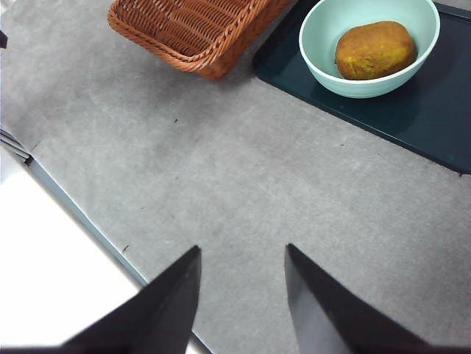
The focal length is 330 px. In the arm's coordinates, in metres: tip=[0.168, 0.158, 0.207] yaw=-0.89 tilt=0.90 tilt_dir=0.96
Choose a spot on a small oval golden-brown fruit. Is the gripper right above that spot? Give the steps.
Small oval golden-brown fruit: at (374, 49)
Where the gripper would land: (313, 308)
Error right in the image ≈ 0.082 m
Error up in the image ≈ 0.209 m
Image right, in the arm's axes = (cos(yaw), sin(yaw)) = (cos(-0.89), sin(-0.89)) = (0.629, -0.777)
Image up, in the arm's axes = (-sin(yaw), cos(yaw)) = (0.777, 0.629)
Move = error right × image right + error up × image up = 0.082 × (0.629, -0.777) + 0.209 × (0.777, 0.629) = (0.214, 0.068) m
Target = tip + move = (0.168, 0.158) + (0.214, 0.068) = (0.382, 0.226) m
Distance to move = √(0.214² + 0.068²) = 0.225 m
Lined up (within 0.02 m)? 0.225 ≥ 0.02, so no
